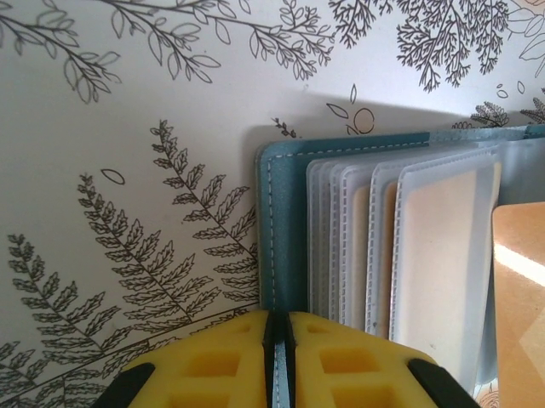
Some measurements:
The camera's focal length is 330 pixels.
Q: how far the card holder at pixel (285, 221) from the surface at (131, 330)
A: Approximately 4.7 cm
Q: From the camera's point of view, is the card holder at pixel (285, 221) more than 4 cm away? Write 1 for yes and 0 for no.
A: 1
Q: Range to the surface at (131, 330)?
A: Approximately 8.1 cm
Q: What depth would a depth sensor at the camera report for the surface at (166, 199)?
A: Approximately 7.8 cm
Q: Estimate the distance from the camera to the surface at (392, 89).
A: Approximately 9.8 cm
